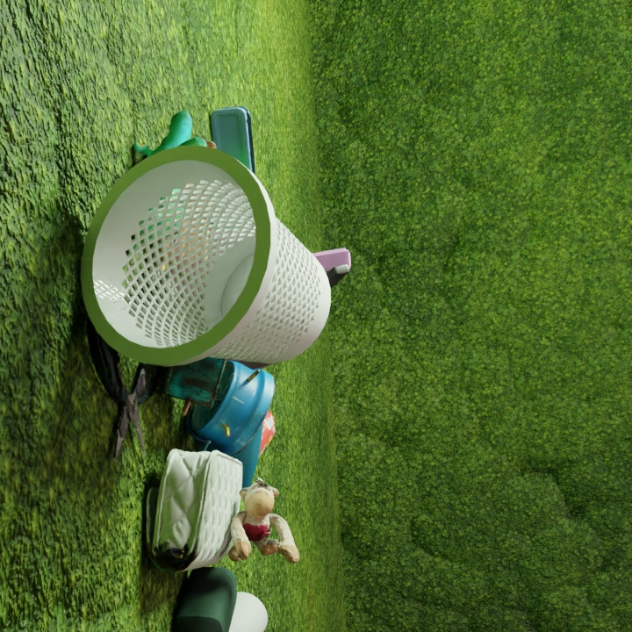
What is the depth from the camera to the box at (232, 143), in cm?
130.0
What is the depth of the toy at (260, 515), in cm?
99.5
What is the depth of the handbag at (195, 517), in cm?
96.0
